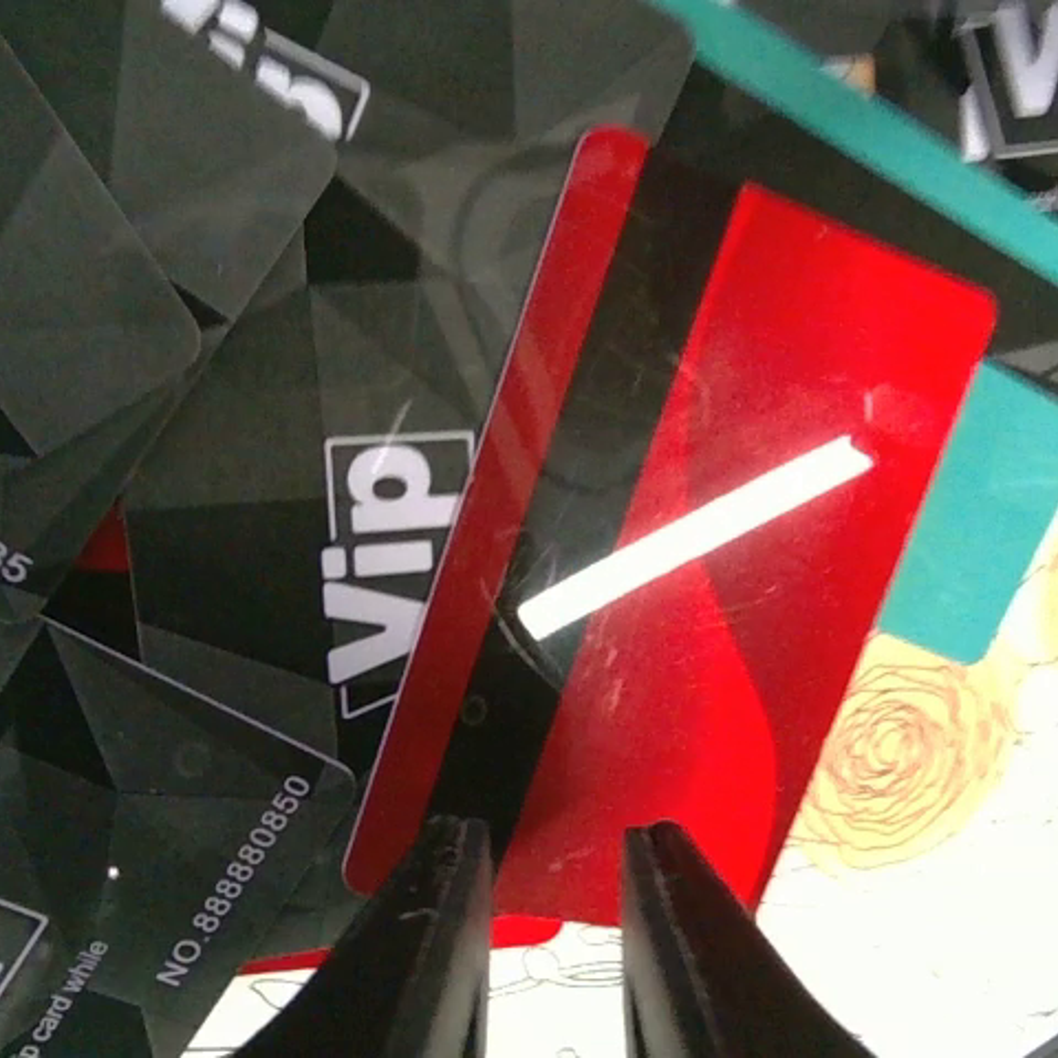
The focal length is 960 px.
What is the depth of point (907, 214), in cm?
10.8
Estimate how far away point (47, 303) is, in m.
0.08
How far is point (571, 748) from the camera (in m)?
0.11
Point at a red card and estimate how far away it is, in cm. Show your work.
Location: (748, 351)
Edges: (543, 914), (798, 205)
Apparent size = sqrt((798 - 543)^2 + (914 - 205)^2) = 753 px
Physical size: about 8.7 cm
Depth = focal length * physical size / apparent size = 960 * 8.7 / 753 = 11.1 cm
